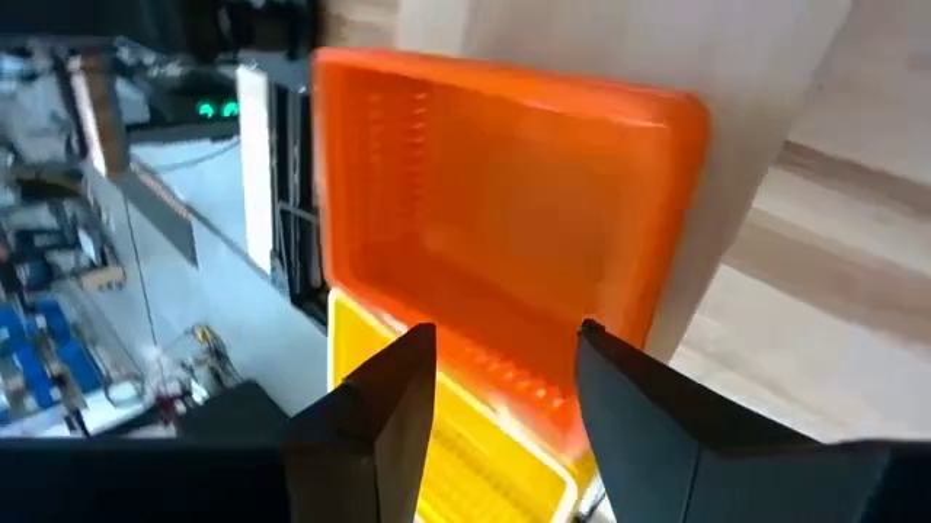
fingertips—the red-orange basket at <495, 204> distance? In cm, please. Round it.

About 13 centimeters from the red-orange basket at <495, 204>.

